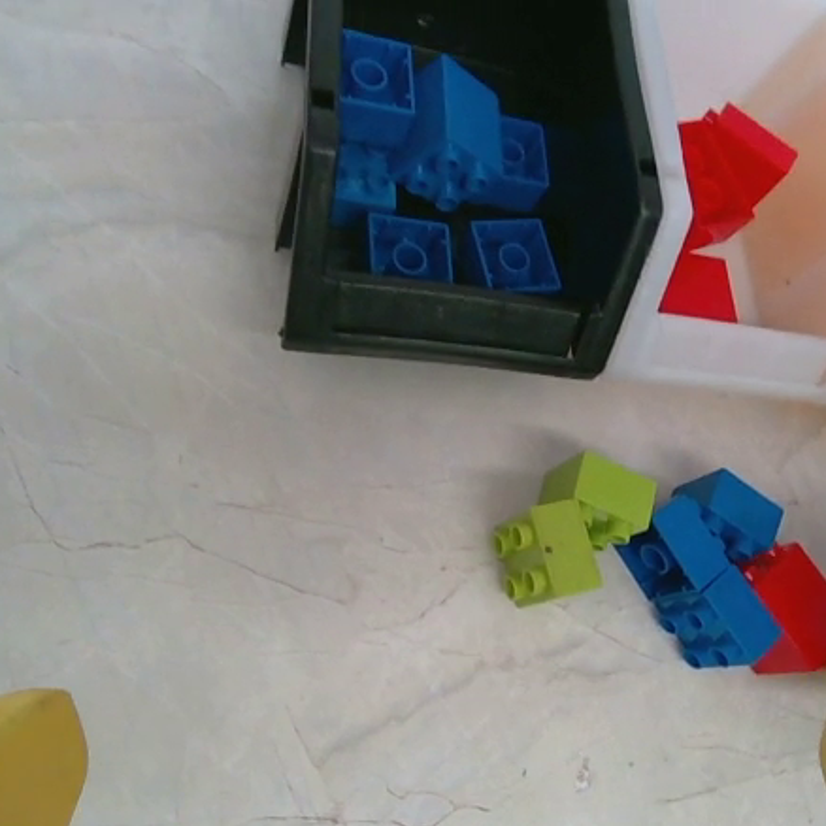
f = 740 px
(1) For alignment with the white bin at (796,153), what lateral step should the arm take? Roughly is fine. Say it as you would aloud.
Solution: Six inches right.
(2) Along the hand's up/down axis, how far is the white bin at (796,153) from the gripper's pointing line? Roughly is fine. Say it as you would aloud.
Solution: Two inches up.
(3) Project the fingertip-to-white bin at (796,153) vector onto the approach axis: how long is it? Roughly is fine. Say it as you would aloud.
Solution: Eleven inches.
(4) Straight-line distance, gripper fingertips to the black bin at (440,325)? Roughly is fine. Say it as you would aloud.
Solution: Seven inches.
